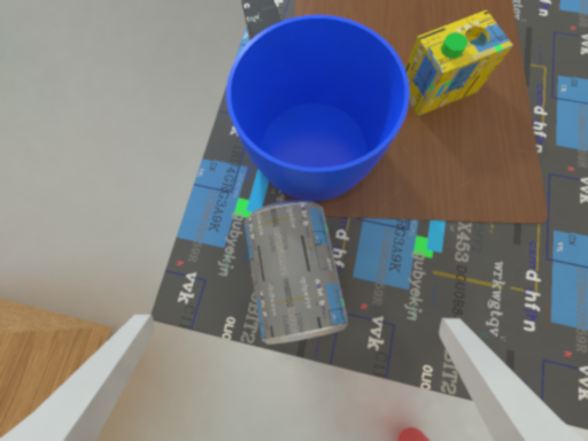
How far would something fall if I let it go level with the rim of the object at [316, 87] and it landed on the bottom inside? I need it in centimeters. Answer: about 10.2 centimeters
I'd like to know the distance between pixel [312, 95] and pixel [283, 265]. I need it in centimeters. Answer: about 20.7 centimeters
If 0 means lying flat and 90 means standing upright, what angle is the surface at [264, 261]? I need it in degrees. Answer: about 37 deg
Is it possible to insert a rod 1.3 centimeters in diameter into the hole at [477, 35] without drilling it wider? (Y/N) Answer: Y
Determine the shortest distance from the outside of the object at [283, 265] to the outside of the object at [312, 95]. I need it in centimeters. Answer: about 0.9 centimeters
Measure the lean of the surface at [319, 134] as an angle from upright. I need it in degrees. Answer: about 90 deg
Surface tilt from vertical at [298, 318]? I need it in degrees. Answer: about 84 deg
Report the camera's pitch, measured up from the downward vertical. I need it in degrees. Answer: about 16 deg
